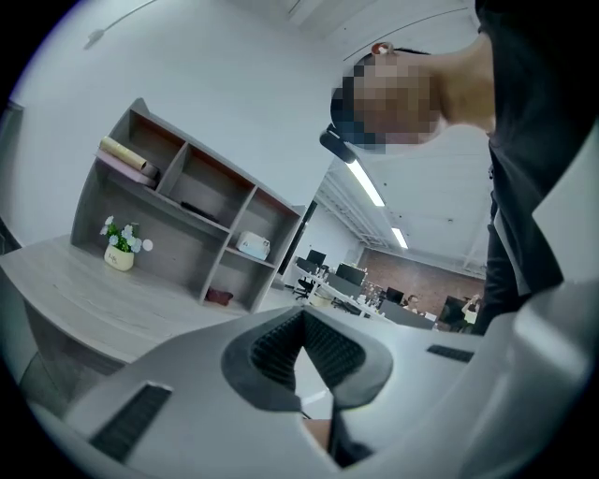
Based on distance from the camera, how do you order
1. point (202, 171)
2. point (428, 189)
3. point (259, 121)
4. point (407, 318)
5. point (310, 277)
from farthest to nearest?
point (310, 277)
point (428, 189)
point (407, 318)
point (259, 121)
point (202, 171)

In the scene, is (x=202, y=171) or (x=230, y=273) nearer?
(x=202, y=171)

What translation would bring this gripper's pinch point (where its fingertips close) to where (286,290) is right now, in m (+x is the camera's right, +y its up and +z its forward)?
(-0.386, -1.370, 3.679)

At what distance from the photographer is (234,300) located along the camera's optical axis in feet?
2.155

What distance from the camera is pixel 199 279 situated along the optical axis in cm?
55.5

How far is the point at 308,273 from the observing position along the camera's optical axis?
3.191 m

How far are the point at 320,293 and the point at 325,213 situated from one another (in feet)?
7.647

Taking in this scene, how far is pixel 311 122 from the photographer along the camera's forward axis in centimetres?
71.3

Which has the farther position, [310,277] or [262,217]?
[310,277]

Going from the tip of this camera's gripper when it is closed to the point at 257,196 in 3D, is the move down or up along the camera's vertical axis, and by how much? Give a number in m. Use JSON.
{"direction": "up", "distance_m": 0.257}

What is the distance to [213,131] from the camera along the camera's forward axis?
1.521ft

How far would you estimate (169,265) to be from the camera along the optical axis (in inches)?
18.66

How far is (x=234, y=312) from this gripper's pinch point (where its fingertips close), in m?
0.607

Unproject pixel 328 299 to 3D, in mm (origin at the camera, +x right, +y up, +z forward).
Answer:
(592, -1298, 2864)

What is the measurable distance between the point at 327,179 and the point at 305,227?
59.73 inches

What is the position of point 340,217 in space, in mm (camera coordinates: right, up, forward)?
(1208, 673, 4168)

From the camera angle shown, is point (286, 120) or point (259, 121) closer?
point (259, 121)

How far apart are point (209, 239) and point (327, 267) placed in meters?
3.313

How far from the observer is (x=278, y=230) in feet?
2.414

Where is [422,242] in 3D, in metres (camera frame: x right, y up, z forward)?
(3.545, -0.093, 3.347)

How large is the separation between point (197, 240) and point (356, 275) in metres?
2.491

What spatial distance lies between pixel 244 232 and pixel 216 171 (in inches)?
11.63

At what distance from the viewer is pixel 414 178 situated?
1.751 m

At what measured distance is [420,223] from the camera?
104.10 inches

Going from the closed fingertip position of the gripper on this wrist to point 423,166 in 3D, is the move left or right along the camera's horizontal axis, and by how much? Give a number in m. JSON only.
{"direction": "right", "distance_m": 1.716}

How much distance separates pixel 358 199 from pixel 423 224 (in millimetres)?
1632

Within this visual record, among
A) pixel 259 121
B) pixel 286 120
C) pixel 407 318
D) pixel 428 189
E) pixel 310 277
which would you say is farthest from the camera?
pixel 310 277
